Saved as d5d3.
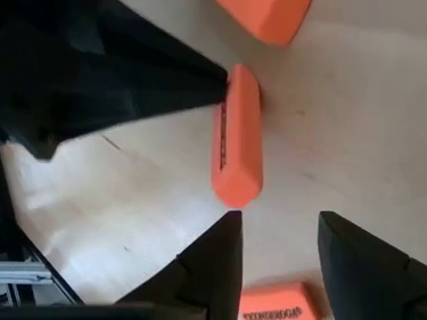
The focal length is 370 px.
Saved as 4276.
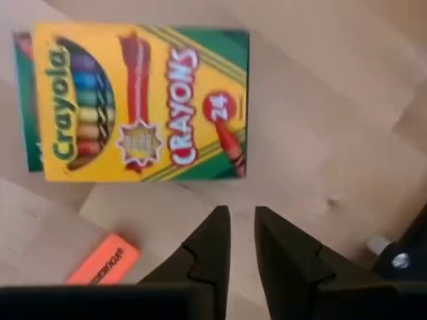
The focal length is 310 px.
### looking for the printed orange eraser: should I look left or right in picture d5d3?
right

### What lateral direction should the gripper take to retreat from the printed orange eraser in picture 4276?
right

